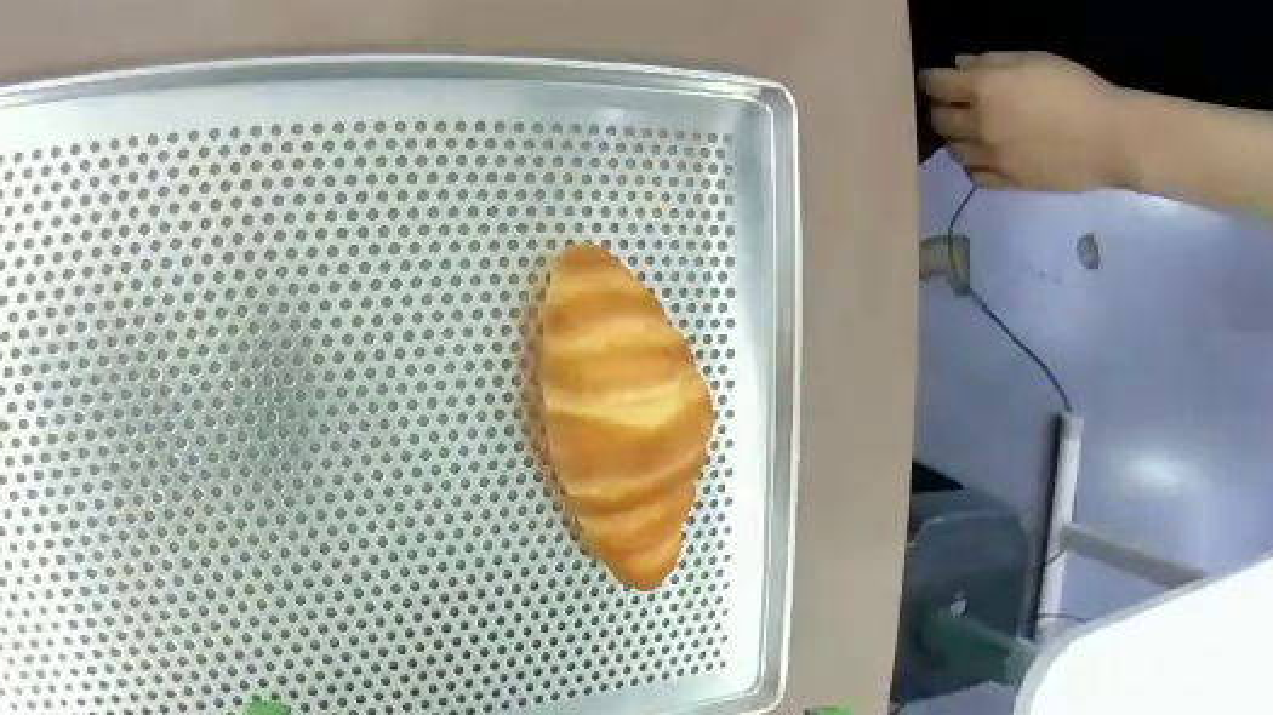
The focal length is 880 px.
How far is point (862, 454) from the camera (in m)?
0.43
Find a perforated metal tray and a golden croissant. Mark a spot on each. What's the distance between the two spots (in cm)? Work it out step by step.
Perforated metal tray: pixel (255, 367), depth: about 32.9 cm
Golden croissant: pixel (621, 413), depth: about 32.7 cm
Difference in the image plane: about 14.3 cm
Depth difference = 32.9 - 32.7 = 0.2 cm
Straight-line distance = sqrt(difference in the image plane^2 + depth difference^2) = sqrt(14.3^2 + 0.2^2) = 14.3 cm
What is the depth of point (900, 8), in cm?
38.2
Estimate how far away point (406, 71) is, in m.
0.32
